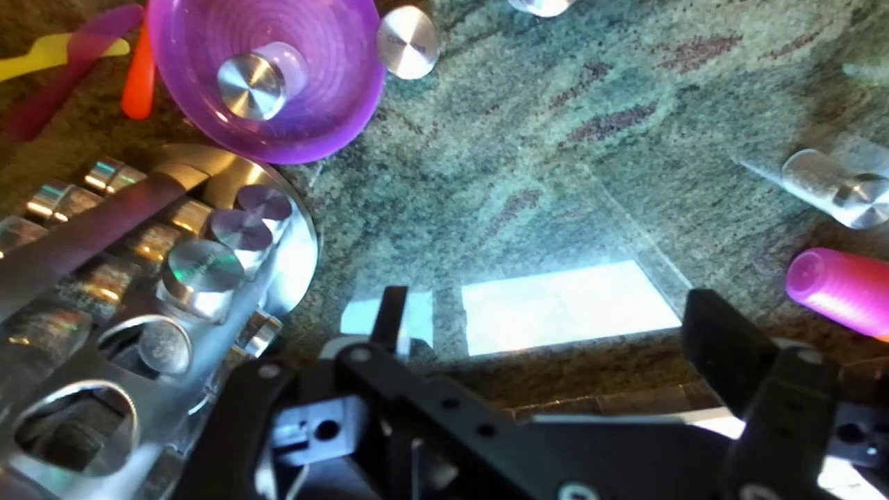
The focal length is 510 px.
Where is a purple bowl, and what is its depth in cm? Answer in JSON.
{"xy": [205, 30], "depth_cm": 42.1}
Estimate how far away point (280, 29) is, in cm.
42.0
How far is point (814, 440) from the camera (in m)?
0.082
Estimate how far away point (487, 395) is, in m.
0.613
